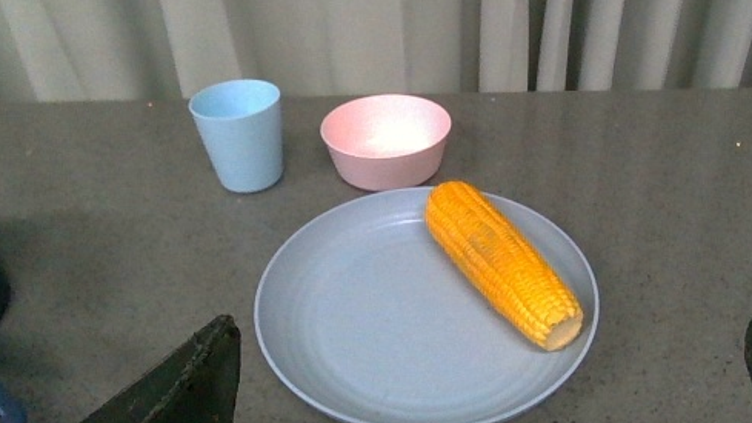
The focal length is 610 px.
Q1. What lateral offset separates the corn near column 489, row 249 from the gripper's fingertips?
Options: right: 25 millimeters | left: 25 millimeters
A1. right: 25 millimeters

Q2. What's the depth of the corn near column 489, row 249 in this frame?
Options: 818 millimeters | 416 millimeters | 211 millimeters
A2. 416 millimeters

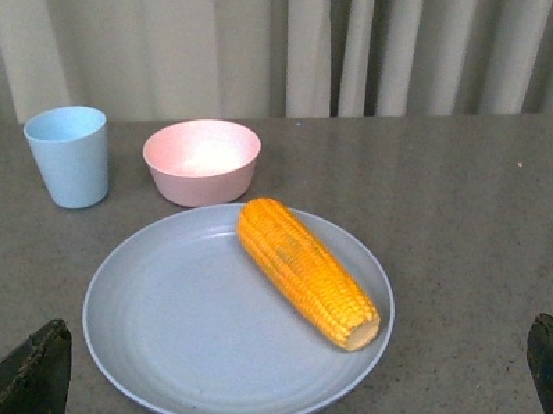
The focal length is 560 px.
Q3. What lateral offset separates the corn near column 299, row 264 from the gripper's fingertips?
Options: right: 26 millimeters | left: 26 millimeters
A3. right: 26 millimeters

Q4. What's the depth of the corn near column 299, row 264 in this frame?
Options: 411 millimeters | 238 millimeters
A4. 411 millimeters

